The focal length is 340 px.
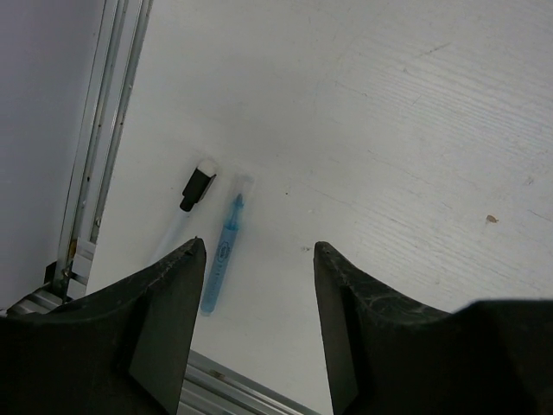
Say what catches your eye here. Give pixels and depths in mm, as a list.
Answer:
- metal rail (104, 130): 257 mm
- small black cap (197, 185): 232 mm
- blue pen (223, 254): 248 mm

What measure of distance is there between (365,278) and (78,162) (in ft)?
0.889

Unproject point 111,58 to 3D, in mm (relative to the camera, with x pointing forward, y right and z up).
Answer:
(241, -114, 109)

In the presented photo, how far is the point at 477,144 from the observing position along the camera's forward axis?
0.199 m

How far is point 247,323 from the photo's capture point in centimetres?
27.3

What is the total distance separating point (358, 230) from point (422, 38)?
0.395 feet

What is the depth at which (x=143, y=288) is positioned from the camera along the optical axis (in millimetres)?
90

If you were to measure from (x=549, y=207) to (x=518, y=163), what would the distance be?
0.033m

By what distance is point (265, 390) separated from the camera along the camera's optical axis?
295 millimetres

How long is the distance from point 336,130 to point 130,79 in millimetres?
147

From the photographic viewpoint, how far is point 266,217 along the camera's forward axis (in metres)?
0.241

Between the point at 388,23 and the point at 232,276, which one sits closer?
the point at 388,23

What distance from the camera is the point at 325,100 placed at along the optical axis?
20.9 centimetres

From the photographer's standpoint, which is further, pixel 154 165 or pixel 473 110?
pixel 154 165

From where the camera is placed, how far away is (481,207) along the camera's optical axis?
209mm

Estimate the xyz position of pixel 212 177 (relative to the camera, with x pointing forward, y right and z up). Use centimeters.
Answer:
(23.2, -4.0, 2.3)

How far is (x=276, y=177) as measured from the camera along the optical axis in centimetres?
23.1

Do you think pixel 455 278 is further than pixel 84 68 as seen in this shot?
No
